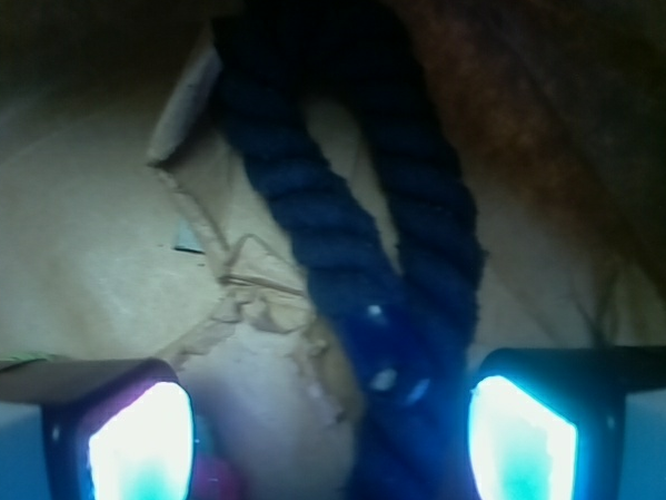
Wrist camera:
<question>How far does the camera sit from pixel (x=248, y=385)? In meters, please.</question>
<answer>0.079 m</answer>
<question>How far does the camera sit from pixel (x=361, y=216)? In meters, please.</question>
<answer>0.079 m</answer>
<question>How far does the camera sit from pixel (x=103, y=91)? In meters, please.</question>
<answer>0.093 m</answer>
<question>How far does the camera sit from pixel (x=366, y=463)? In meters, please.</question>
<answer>0.067 m</answer>
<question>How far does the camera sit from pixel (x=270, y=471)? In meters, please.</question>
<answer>0.074 m</answer>
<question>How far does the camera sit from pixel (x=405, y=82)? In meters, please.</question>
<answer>0.084 m</answer>
